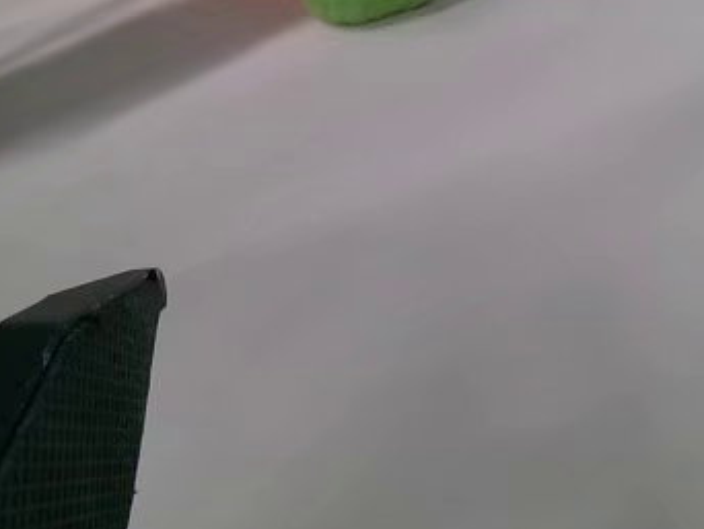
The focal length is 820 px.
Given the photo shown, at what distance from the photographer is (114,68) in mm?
341

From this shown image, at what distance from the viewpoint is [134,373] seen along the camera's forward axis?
0.092 m

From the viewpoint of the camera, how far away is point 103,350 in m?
0.081

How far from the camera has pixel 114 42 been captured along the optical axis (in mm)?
359

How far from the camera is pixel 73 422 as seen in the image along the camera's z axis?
7.3cm

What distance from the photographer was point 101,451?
0.079 meters

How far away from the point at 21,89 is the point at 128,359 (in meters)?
0.291

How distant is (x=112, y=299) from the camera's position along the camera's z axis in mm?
86

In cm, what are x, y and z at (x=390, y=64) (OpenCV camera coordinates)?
(1.5, -7.5, 30.5)

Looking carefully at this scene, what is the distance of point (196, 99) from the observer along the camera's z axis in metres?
0.312

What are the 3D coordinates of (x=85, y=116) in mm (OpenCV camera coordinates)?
(-104, -58, 317)

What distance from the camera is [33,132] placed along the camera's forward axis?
31.6 cm

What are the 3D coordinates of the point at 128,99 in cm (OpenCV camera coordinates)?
(-8.8, -6.5, 32.0)

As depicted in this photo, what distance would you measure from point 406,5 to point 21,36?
0.609 ft
